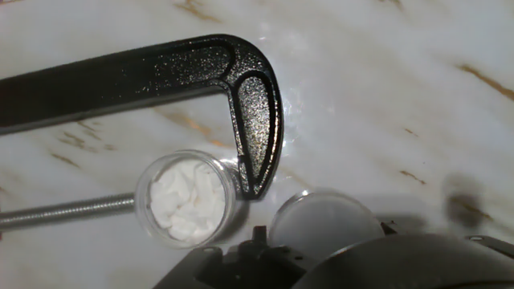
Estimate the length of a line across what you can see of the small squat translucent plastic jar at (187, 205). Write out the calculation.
True size ≈ 6.7 cm
Edges: (187, 150), (187, 248)
Size in the image = 248 − 150 = 98 px
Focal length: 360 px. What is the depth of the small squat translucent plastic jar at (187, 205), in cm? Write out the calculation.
Depth = focal length × true size / size in the image = 360 × 6.7 / 98 = 24.6 cm
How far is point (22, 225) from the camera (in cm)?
30.9
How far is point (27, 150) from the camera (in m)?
0.321
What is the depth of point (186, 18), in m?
0.316
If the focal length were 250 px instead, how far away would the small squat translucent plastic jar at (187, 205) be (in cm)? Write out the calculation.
Depth = focal length × true size / size in the image = 250 × 6.7 / 98 = 17.1 cm
